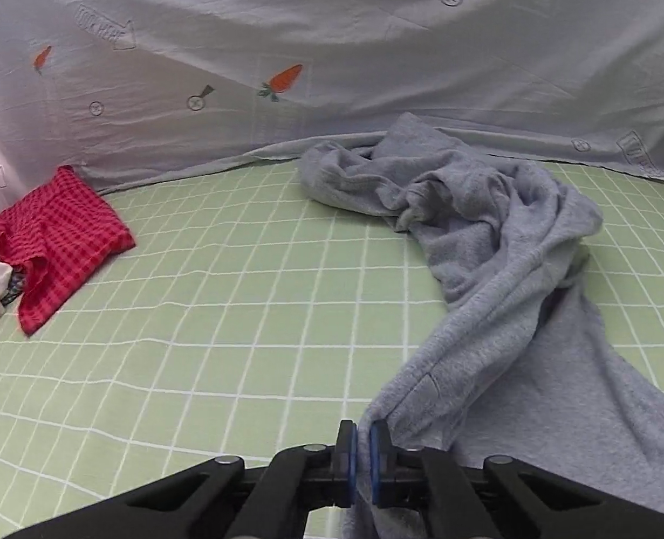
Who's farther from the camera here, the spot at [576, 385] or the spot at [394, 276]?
spot at [394, 276]
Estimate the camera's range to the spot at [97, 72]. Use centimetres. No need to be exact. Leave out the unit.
53
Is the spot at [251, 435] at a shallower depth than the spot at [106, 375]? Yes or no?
yes
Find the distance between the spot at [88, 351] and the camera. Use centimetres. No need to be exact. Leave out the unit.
33
